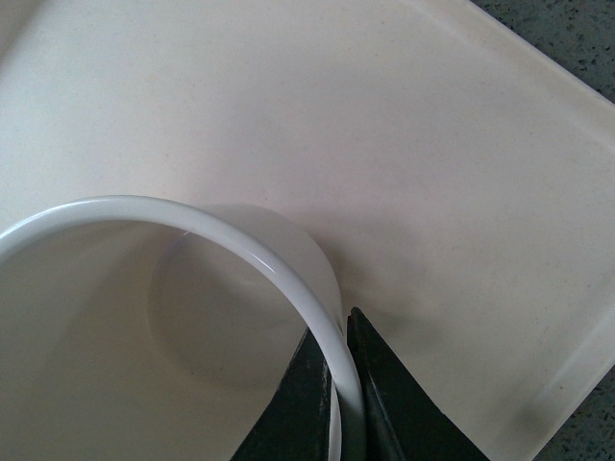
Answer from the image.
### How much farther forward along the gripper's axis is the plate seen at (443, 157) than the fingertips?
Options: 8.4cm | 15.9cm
8.4cm

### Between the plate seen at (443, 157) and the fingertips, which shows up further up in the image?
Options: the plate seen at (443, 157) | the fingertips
the plate seen at (443, 157)

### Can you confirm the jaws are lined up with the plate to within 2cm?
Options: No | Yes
No

